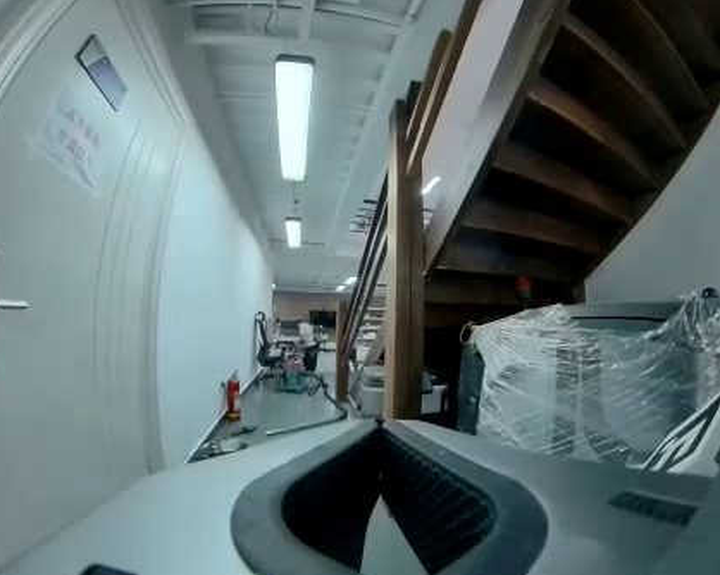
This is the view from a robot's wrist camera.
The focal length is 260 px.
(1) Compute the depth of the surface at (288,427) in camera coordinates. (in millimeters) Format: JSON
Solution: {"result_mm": 2717}
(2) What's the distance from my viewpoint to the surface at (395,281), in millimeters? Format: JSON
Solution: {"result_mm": 1433}
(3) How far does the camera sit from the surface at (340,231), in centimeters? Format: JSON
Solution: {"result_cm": 449.2}
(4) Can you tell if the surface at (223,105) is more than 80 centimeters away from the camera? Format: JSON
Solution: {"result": true}
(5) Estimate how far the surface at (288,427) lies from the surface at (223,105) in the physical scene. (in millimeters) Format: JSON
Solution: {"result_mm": 3334}
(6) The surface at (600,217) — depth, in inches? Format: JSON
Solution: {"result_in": 50.2}
